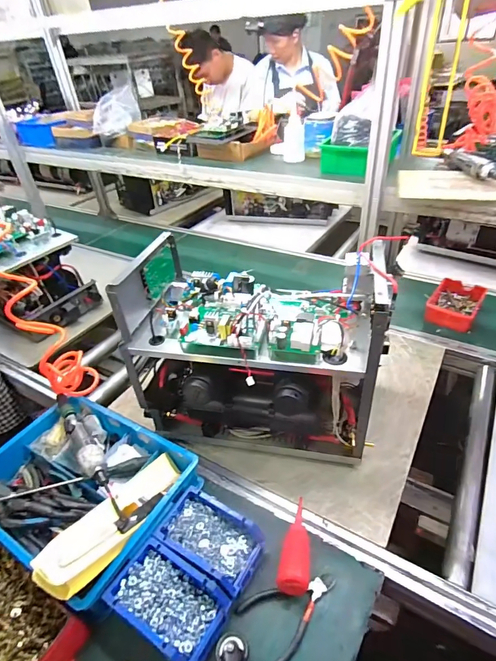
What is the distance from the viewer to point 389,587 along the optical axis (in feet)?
2.052

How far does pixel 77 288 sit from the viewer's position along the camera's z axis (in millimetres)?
1245

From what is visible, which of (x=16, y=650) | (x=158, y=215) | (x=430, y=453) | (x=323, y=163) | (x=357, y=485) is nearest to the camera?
(x=16, y=650)

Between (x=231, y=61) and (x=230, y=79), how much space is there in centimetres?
8.4

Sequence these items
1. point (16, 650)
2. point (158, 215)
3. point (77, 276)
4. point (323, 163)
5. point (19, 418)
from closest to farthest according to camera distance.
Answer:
point (16, 650)
point (323, 163)
point (19, 418)
point (77, 276)
point (158, 215)

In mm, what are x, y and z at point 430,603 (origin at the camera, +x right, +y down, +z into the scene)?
(294, 439, 577)

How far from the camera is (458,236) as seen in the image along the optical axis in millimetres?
1379

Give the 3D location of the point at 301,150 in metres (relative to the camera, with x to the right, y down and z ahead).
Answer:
(0.168, -0.551, 1.159)

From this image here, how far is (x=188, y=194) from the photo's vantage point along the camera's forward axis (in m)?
2.095

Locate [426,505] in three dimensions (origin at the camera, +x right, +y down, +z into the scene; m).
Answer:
(0.462, 0.452, 0.932)

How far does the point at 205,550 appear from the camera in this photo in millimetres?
603

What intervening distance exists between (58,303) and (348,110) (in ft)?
3.341

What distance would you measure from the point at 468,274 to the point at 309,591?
1.272 meters

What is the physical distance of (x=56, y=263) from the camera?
120.9 centimetres

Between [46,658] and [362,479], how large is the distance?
1.897ft

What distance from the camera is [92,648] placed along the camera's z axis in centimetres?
53.5

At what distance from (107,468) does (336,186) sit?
86.2cm

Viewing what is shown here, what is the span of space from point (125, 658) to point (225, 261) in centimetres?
139.1

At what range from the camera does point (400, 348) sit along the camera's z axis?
3.451ft

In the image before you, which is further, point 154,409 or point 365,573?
point 154,409

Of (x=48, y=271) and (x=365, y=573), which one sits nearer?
(x=365, y=573)

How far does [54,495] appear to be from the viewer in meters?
0.681

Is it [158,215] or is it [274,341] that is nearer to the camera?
[274,341]
